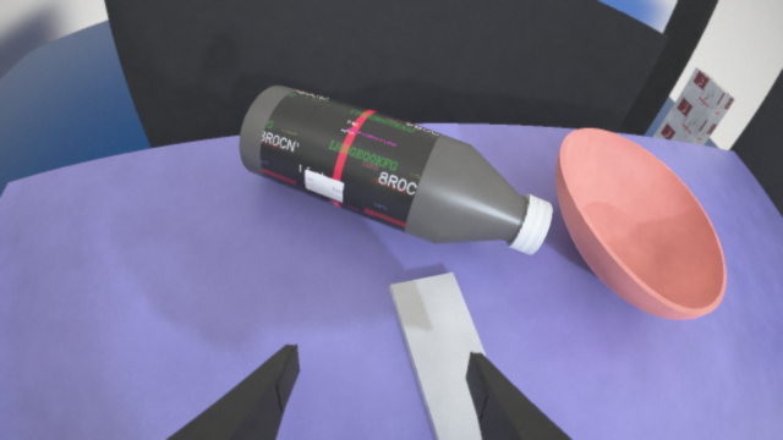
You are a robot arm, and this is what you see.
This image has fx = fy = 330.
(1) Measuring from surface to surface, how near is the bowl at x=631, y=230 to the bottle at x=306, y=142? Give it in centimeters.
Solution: 0.9
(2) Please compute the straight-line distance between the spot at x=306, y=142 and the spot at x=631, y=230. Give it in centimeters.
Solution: 23.4
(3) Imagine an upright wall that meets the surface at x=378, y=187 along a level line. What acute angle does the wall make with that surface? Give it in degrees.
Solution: 25
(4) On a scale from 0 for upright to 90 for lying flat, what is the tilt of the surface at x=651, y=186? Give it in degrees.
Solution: 37
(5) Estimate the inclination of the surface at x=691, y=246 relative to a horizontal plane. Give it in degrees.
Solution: 52
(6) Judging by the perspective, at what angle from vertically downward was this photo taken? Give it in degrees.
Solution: 39
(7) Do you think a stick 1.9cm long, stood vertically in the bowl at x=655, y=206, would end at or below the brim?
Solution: Yep.
